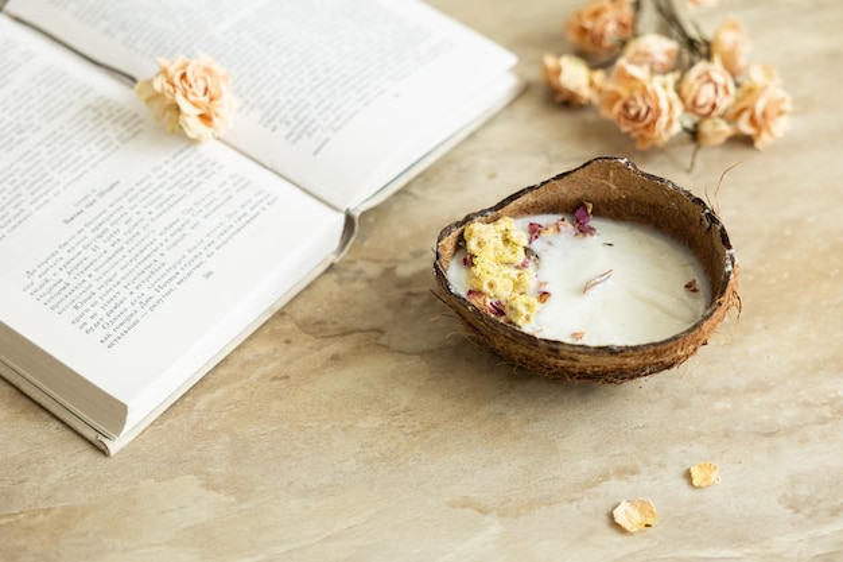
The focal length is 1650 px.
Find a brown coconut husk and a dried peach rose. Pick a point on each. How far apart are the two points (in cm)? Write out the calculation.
Brown coconut husk: pixel (612, 204), depth: about 66.8 cm
Dried peach rose: pixel (190, 96), depth: about 70.5 cm
Difference in the image plane: about 18.3 cm
Depth difference = 70.5 - 66.8 = 3.7 cm
Distance = sqrt(difference in the image plane^2 + depth difference^2) = sqrt(18.3^2 + 3.7^2) = 18.7 cm
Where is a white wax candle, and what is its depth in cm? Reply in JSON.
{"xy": [608, 285], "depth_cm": 64.5}
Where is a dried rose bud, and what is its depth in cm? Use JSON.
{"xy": [731, 46], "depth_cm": 76.3}
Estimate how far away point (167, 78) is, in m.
0.705
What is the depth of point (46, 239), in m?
0.675
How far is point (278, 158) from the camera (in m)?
0.709
